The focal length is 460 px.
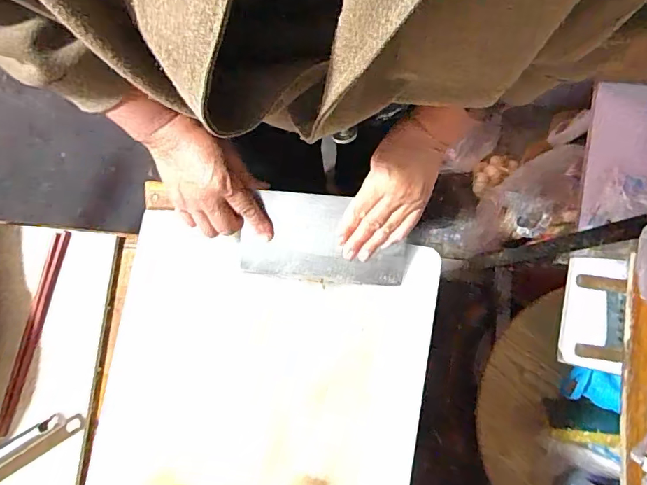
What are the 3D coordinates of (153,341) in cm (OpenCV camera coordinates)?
(-19.9, 11.6, 55.2)

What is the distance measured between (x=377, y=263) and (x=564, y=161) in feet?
2.54

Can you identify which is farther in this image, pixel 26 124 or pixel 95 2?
pixel 26 124

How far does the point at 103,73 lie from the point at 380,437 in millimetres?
456

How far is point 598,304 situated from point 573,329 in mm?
56

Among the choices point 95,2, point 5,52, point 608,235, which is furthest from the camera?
point 608,235

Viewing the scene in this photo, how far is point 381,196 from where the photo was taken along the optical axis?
476 millimetres

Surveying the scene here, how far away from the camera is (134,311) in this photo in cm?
55.4

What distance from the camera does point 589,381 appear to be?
32.79 inches

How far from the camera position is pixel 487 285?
1134 millimetres

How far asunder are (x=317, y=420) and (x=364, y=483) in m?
0.08

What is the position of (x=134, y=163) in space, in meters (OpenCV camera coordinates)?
(-0.558, -0.236, 1.375)

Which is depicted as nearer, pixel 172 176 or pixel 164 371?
pixel 172 176

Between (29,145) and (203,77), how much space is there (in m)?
1.44

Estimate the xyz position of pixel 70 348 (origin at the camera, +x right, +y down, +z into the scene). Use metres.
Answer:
(-0.290, 0.121, 0.545)

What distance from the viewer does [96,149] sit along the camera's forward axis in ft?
4.50

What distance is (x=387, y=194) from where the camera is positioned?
1.552 feet

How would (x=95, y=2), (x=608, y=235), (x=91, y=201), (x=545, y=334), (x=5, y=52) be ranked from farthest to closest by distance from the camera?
(x=91, y=201) > (x=545, y=334) > (x=608, y=235) > (x=5, y=52) > (x=95, y=2)

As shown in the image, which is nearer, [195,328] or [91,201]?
[195,328]

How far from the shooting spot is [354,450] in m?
0.52

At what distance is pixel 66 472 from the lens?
0.53m

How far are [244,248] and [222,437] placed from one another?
0.713 feet

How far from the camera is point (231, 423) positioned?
0.54 meters
